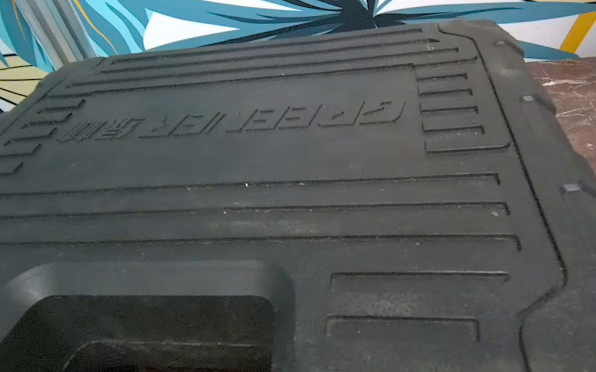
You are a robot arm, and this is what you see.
What is the range offset of the point at x=80, y=163 behind the point at x=164, y=331? A rough figure will do. Answer: From the viewpoint, the point at x=80, y=163 is farther than the point at x=164, y=331 by approximately 0.06 meters.
What is the range offset of the point at x=134, y=340 behind the point at x=446, y=282? A rough figure will do. Answer: From the viewpoint, the point at x=134, y=340 is farther than the point at x=446, y=282 by approximately 0.05 meters.
What is the range offset of the point at x=287, y=103 behind the point at x=341, y=230? A rough figure will do. Answer: From the viewpoint, the point at x=287, y=103 is farther than the point at x=341, y=230 by approximately 0.09 meters.
The point at x=496, y=89 and the point at x=80, y=163: distance? A rough figure will do. Answer: A string stretched from the point at x=496, y=89 to the point at x=80, y=163 would measure 0.23 meters.
